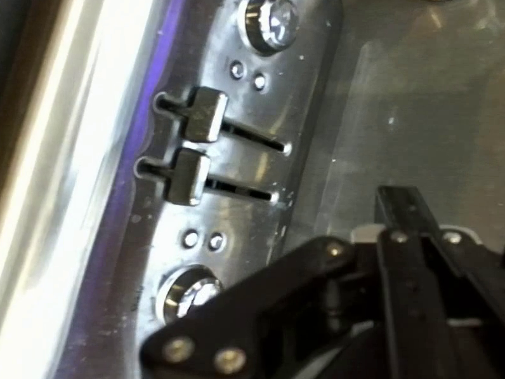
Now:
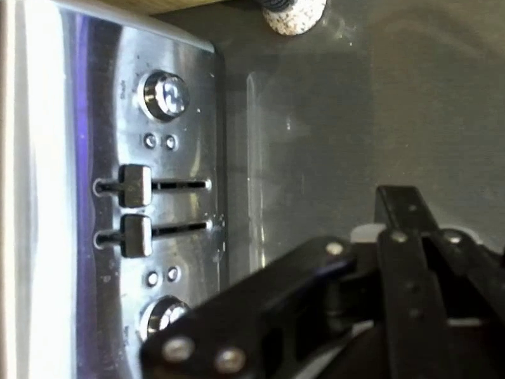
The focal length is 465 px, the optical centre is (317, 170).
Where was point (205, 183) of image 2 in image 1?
[283, 147]
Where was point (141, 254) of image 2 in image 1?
[186, 202]
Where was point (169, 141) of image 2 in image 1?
[258, 80]
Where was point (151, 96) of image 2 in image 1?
[254, 14]
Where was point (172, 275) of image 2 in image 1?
[214, 242]
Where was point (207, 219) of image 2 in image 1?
[274, 190]
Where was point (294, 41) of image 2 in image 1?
[435, 8]
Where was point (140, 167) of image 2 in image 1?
[216, 92]
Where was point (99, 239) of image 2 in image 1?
[142, 167]
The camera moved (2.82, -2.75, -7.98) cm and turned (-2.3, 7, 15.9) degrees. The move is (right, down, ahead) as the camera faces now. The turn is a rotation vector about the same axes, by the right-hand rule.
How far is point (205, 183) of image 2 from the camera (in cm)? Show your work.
Same point in image 1: (283, 147)
Lens distortion: small
Corrected for the turn = (283, 147) rotated by (2.3, -7, -15.9) degrees = (218, 146)
Parallax in y = 146 - 183 = -37 px
Pixels from centre = 146 - 170 = -24 px
Depth = (focal length · move down - pixels from centre · move ahead) / parallax = (465 · (-2.75) - (-24) · (-7.98)) / (-37) = (-1278.75 - 191.52) / (-37) = -1470.27 / (-37) = 39.7 cm
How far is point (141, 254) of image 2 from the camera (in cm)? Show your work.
Same point in image 1: (186, 202)
Lens distortion: small
Corrected for the turn = (186, 202) rotated by (2.3, -7, -15.9) degrees = (135, 228)
Parallax in y = 228 - 254 = -26 px
Pixels from centre = 228 - 170 = 58 px
Depth = (focal length · move down - pixels from centre · move ahead) / parallax = (465 · (-2.75) - 58 · (-7.98)) / (-26) = (-1278.75 - (-462.84)) / (-26) = -815.91 / (-26) = 31.4 cm
